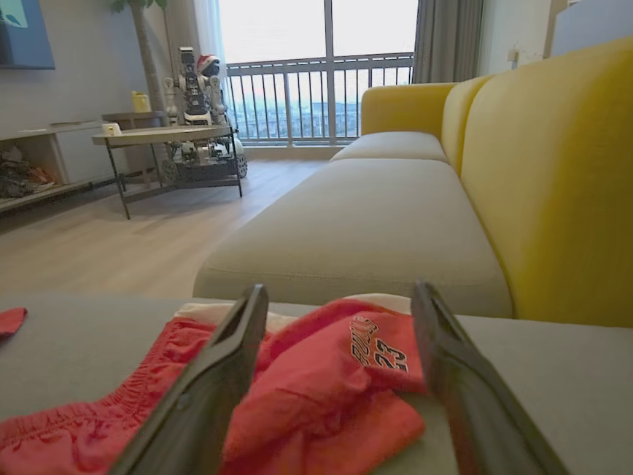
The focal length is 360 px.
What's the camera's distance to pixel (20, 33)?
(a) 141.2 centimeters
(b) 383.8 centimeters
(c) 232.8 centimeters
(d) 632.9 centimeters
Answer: (c) 232.8 centimeters
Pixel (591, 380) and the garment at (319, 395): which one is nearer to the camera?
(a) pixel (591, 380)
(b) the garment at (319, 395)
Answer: (b) the garment at (319, 395)
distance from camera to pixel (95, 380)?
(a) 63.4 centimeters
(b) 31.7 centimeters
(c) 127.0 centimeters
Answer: (b) 31.7 centimeters
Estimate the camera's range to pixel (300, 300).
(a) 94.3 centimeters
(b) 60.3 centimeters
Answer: (b) 60.3 centimeters
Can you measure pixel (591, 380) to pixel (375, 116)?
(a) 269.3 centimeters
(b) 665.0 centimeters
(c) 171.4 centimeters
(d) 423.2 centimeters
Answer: (a) 269.3 centimeters
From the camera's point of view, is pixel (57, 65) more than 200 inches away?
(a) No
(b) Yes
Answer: (a) No
